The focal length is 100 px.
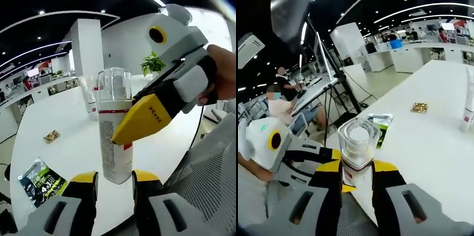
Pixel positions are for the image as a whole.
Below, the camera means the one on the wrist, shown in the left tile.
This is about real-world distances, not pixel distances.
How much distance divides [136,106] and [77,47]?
3.039 meters

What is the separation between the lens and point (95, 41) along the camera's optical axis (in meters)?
2.270

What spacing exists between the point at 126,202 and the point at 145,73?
1313 millimetres

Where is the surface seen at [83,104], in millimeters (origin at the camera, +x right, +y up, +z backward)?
(-204, 79, -589)

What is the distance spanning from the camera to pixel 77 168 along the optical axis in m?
0.226

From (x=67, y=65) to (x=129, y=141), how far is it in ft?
19.777

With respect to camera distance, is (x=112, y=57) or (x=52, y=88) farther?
(x=52, y=88)

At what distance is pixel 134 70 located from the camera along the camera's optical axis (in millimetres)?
2762

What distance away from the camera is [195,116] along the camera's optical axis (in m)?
0.414

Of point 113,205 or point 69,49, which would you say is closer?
point 113,205

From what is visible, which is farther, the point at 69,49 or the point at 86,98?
the point at 69,49

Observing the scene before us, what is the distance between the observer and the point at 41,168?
8.31 inches

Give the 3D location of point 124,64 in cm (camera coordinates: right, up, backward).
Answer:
(21.6, 165.0, -288.0)

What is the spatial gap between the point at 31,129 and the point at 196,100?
0.616 meters

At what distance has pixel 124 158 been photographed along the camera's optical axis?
97 millimetres

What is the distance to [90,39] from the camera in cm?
213.8

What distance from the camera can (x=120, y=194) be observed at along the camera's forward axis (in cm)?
16.7
